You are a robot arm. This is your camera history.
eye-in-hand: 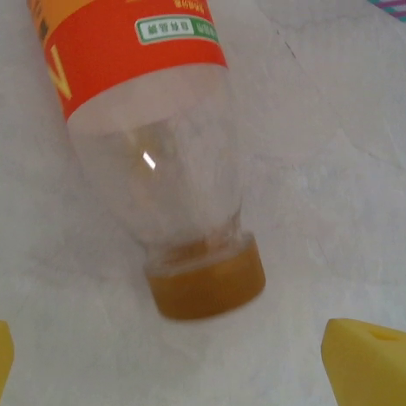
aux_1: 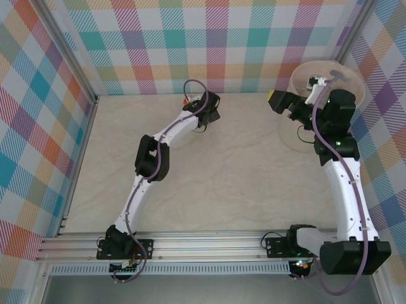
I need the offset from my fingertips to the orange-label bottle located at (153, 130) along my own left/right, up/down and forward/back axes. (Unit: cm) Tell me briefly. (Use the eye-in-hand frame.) Approximately 0.4 cm left, 4.9 cm up and 3.4 cm forward.
